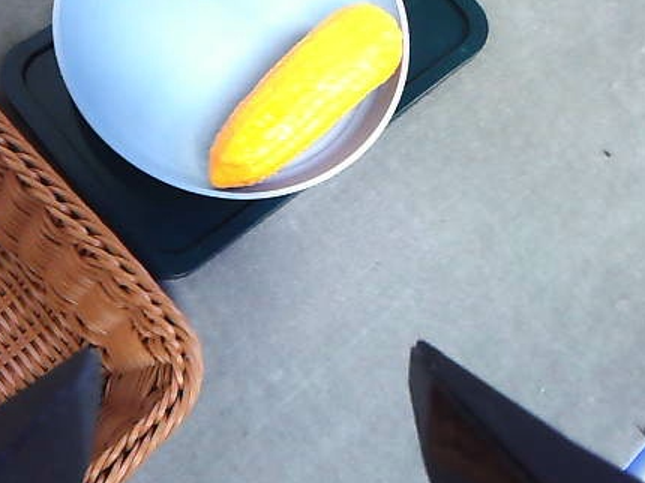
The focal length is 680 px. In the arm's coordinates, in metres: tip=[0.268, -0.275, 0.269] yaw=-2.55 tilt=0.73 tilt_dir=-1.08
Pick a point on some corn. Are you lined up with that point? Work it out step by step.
Corn: at (306, 95)
Spot straight below the gripper: (216, 431)
Offset right in the image ≈ 0.042 m
Offset up in the image ≈ 0.163 m
Image right, in the arm's axes = (cos(yaw), sin(yaw)) = (cos(-2.55), sin(-2.55)) = (-0.830, -0.558)
Image up, in the arm's axes = (-sin(yaw), cos(yaw)) = (0.558, -0.830)
Move = offset right · image right + offset up · image up = 0.042 · (-0.830, -0.558) + 0.163 · (0.558, -0.830) = (0.056, -0.159) m
Target = tip + move = (0.268, -0.275) + (0.056, -0.159) = (0.324, -0.434) m
Distance to move = √(0.056² + (-0.159)²) = 0.169 m
Lined up (within 0.02 m)? 0.169 ≥ 0.02, so no
